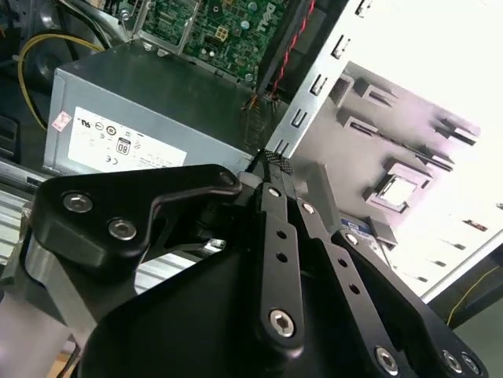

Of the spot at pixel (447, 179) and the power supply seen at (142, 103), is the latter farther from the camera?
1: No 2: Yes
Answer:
1: No
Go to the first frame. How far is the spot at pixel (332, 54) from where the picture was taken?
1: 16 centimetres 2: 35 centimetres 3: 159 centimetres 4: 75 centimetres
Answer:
1: 16 centimetres
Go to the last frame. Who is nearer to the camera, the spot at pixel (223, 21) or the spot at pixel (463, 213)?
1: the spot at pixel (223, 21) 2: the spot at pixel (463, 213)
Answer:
1: the spot at pixel (223, 21)
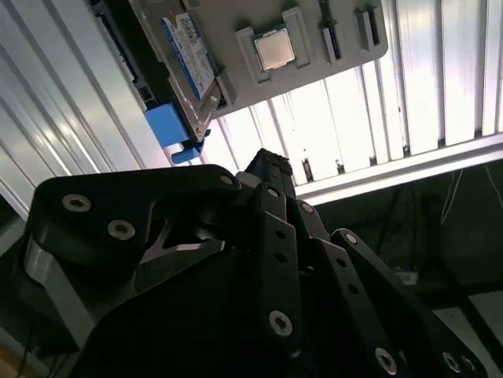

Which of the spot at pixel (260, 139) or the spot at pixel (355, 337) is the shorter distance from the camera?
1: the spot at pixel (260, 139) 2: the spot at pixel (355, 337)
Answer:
2: the spot at pixel (355, 337)
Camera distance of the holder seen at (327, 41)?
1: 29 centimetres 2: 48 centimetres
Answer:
1: 29 centimetres
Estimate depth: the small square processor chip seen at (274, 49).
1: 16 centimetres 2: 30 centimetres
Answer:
2: 30 centimetres
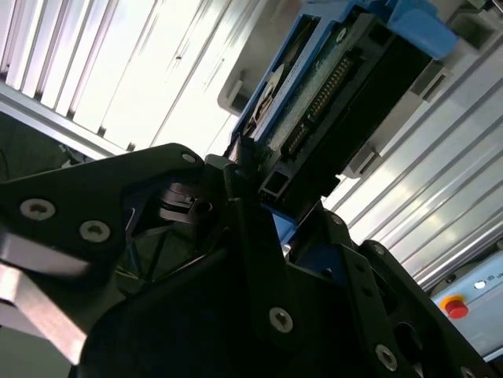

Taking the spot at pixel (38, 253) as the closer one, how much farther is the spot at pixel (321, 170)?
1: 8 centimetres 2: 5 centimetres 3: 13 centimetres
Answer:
2: 5 centimetres
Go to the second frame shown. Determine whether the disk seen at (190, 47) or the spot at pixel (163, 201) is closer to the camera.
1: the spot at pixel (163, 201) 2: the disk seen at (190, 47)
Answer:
1: the spot at pixel (163, 201)
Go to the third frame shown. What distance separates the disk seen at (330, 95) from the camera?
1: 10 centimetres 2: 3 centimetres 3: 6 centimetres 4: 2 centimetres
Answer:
1: 10 centimetres
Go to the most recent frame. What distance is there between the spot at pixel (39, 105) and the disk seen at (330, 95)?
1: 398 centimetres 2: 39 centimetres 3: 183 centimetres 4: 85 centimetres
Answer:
2: 39 centimetres
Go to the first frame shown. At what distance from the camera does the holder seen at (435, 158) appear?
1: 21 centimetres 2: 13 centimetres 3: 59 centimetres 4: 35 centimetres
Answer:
4: 35 centimetres
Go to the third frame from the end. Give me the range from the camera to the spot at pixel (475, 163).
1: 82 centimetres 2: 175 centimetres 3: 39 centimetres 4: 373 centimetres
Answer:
3: 39 centimetres
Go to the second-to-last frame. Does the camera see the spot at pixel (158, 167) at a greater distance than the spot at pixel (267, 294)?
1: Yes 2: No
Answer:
1: Yes
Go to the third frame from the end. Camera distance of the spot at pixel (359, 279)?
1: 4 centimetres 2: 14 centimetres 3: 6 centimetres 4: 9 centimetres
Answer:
4: 9 centimetres
